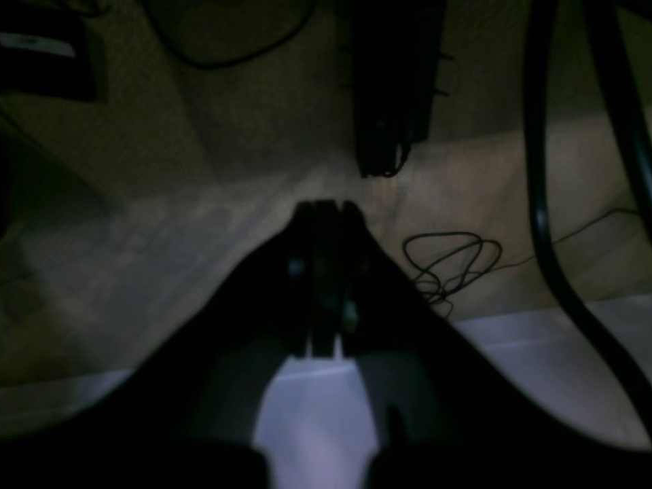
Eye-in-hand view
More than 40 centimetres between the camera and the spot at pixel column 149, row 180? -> yes
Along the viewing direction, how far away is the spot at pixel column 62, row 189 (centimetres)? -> 64.4 centimetres
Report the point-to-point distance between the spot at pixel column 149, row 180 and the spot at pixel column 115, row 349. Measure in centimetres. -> 62.0 centimetres
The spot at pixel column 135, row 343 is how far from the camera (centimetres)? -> 100.6 centimetres
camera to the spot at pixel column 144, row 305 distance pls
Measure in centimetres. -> 88.6 centimetres
